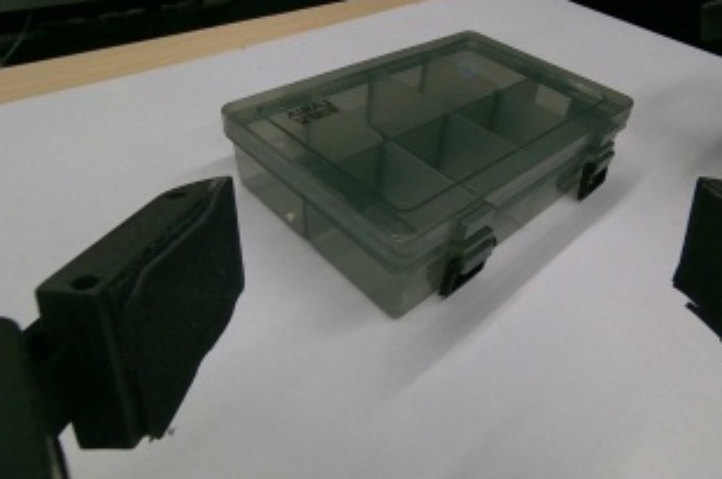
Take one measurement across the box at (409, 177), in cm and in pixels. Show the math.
Actual size ≈ 21.1 cm
Endpoints: (283, 220), (632, 104)
Apparent size = sqrt((632 - 283)^2 + (220 - 104)^2) = 368 px
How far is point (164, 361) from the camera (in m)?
0.071
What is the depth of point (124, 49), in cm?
43.0
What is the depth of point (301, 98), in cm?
28.2
